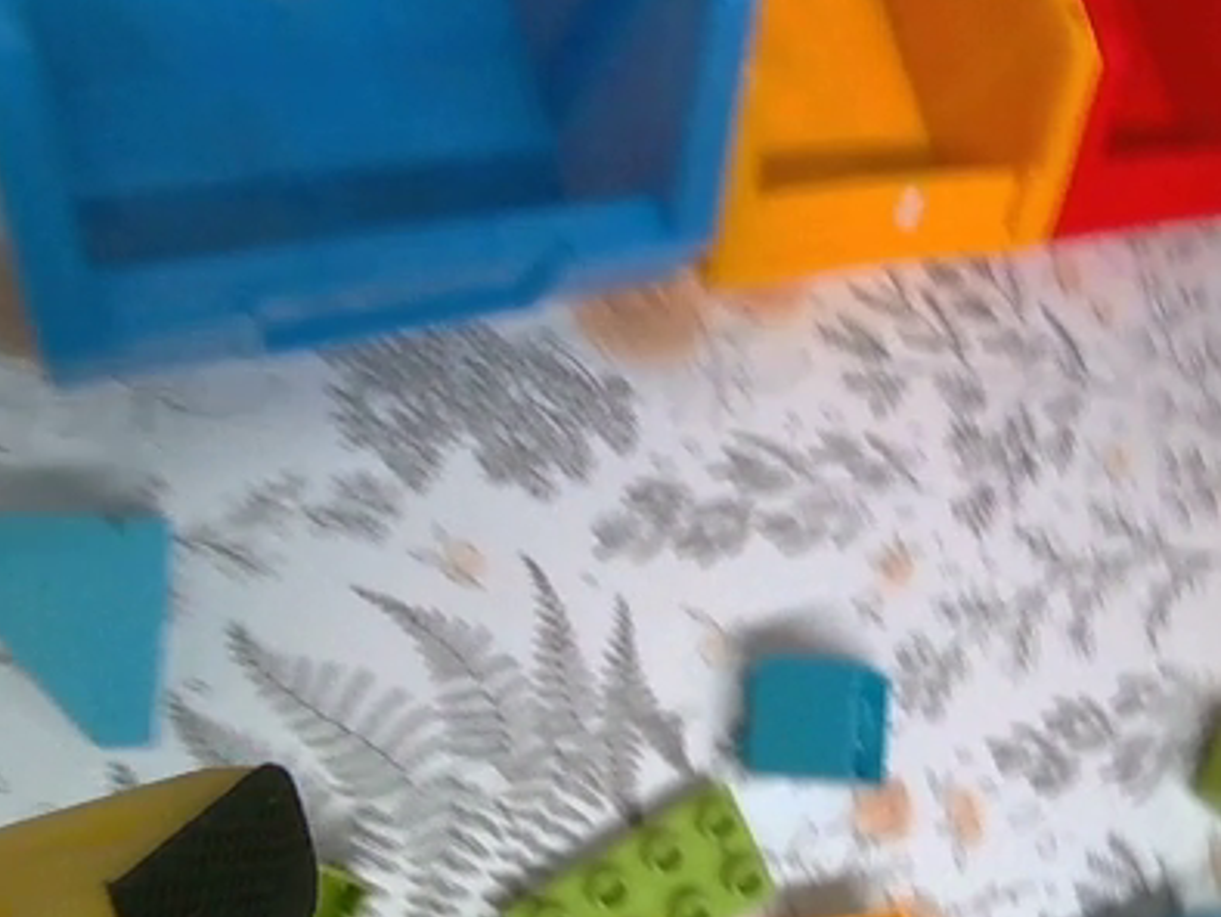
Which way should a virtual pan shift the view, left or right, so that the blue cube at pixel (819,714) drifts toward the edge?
Left.
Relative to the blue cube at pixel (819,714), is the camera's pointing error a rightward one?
No.
